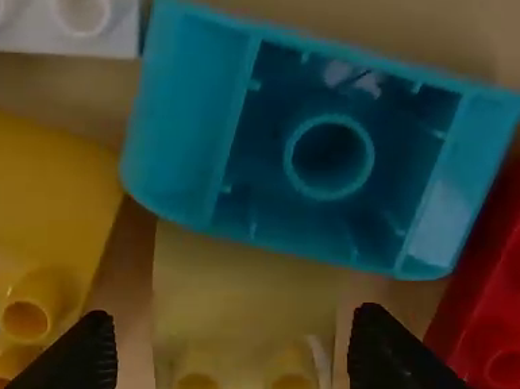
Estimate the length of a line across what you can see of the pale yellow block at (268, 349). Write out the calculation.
True size ≈ 2.8 cm
Endpoints: (155, 342), (333, 354)
Apparent size = √((333 - 155)² + (354 - 342)²) = 178 px
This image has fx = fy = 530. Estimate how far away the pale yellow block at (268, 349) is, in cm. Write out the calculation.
Distance = focal length · true size / apparent size = 530 · 2.8 / 178 = 8.3 cm
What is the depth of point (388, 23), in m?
0.094
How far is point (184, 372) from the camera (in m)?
0.084
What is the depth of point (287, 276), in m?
0.084
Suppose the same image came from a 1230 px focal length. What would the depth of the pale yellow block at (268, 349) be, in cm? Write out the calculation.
Distance = focal length · true size / apparent size = 1230 · 2.8 / 178 = 19.3 cm
